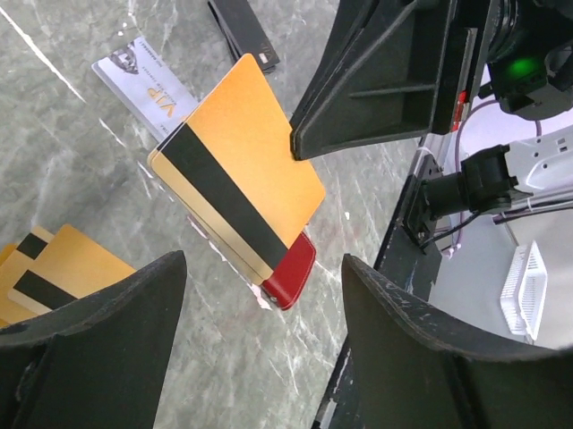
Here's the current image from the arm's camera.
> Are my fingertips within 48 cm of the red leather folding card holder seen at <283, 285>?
yes
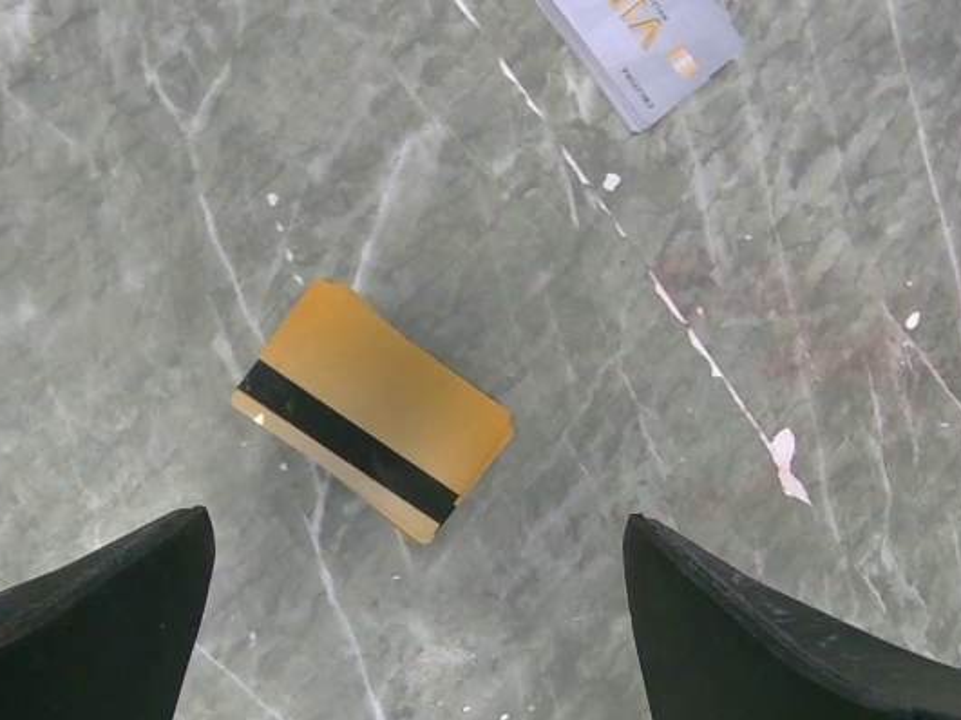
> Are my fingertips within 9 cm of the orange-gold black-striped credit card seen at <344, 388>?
no
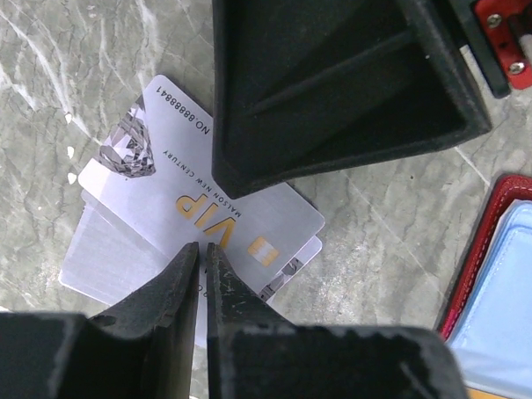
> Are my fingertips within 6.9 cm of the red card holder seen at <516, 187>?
no
